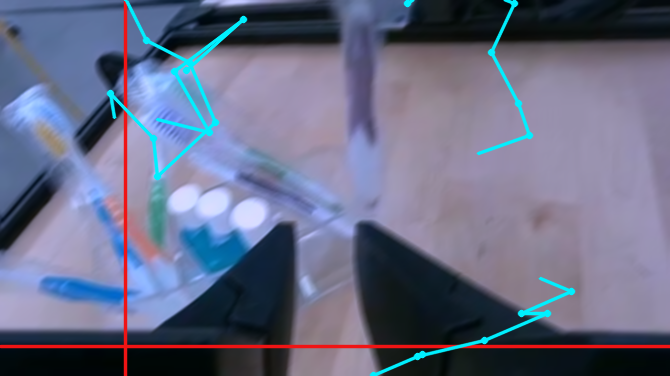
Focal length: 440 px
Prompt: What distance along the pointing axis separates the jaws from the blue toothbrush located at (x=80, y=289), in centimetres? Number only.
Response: 11.6

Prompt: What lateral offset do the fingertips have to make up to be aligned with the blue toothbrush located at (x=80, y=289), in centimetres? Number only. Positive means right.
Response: -12.7

